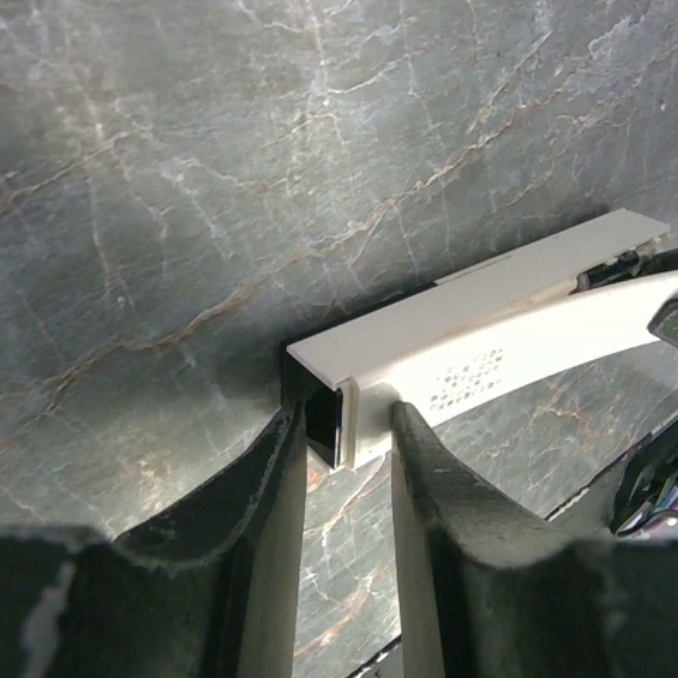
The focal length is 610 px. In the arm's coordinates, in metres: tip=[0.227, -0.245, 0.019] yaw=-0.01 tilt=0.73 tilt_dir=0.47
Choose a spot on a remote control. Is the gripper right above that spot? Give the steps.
Remote control: pixel (509, 339)
Spot straight below the gripper: (346, 417)
Offset right in the image ≈ 0.047 m
Offset up in the image ≈ 0.008 m
Image right, in the arm's axes = (cos(yaw), sin(yaw)) = (cos(-0.01), sin(-0.01)) = (1.000, -0.010)
Image up, in the arm's axes = (-sin(yaw), cos(yaw)) = (0.010, 1.000)
Move = offset right × image right + offset up × image up = 0.047 × (1.000, -0.010) + 0.008 × (0.010, 1.000) = (0.047, 0.008) m
Target = tip + move = (0.227, -0.245) + (0.047, 0.008) = (0.274, -0.237) m
Distance to move = √(0.047² + 0.008²) = 0.048 m
Lined up (within 0.02 m)? 0.048 ≥ 0.02, so no
